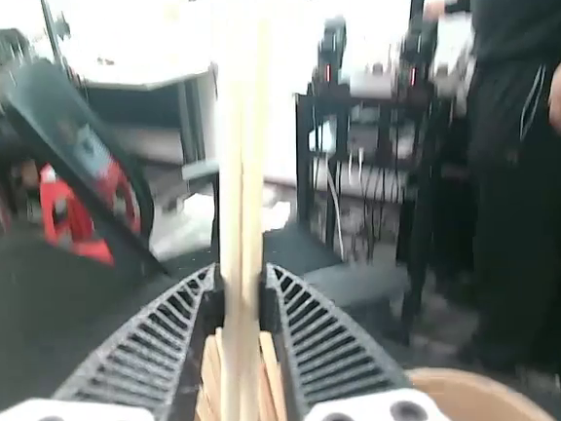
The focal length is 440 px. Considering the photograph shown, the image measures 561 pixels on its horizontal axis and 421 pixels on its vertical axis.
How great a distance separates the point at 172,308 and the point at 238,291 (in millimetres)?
25

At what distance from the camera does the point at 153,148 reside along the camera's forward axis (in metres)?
2.294

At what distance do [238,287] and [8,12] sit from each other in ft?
6.803

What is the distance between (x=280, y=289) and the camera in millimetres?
116

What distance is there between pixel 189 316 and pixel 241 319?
0.094 feet

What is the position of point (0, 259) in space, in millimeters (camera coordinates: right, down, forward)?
(-364, 64, 569)

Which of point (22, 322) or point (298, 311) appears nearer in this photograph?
point (298, 311)

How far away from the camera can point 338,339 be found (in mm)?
97

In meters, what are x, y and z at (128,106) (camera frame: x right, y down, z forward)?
(-0.762, -0.519, 2.183)

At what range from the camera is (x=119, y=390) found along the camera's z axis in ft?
0.267

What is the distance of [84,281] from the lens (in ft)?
1.705

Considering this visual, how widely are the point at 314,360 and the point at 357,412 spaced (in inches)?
0.71

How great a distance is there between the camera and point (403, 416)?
0.077 metres

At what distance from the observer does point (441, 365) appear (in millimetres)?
392

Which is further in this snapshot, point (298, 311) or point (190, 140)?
point (190, 140)

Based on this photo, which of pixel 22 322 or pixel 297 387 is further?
pixel 22 322

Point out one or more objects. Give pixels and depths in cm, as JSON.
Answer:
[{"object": "pale desk", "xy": [145, 83], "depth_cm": 174.5}]

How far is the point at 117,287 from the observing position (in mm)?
505
